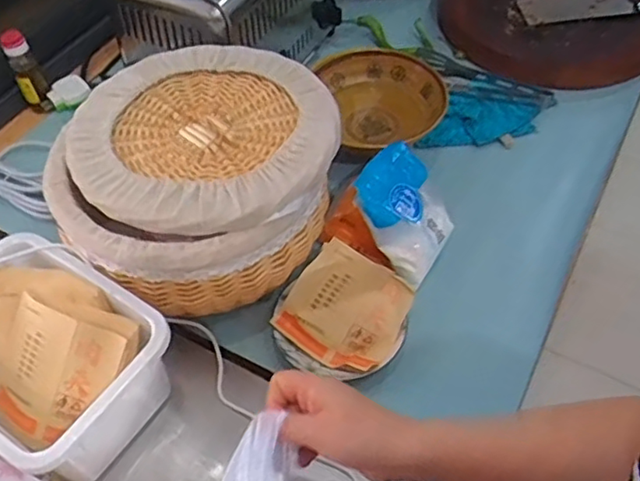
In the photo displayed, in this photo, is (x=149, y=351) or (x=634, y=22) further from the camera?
(x=634, y=22)

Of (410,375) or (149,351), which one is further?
(410,375)

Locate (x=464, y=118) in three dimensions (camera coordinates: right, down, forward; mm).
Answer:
(217, -182, 940)

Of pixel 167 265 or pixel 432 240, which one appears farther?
pixel 432 240

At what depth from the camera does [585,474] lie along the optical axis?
16.83 inches

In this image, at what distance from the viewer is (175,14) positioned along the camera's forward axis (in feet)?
2.720

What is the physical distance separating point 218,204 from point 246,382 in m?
0.210

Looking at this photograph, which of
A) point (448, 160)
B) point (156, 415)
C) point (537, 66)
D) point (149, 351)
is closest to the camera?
point (149, 351)

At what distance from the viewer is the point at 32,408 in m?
0.636

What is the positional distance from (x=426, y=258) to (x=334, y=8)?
1.647 feet

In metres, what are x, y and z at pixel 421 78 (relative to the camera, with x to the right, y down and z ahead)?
(0.151, -0.241, 0.932)

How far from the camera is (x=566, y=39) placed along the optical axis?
1.015 m

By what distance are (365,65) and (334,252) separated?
38.8cm

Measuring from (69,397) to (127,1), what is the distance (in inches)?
21.09

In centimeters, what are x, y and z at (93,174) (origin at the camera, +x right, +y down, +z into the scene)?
(-24.2, -7.0, 66.1)

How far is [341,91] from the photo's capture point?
955 mm

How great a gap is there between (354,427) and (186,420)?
0.281 metres

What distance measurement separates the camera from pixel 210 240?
0.622 meters

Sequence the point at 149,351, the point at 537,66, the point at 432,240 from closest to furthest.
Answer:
1. the point at 149,351
2. the point at 432,240
3. the point at 537,66

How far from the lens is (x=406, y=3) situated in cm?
118.9

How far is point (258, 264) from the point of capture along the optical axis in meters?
0.659

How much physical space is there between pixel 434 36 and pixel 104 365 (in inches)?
30.89

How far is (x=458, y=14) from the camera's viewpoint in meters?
1.085
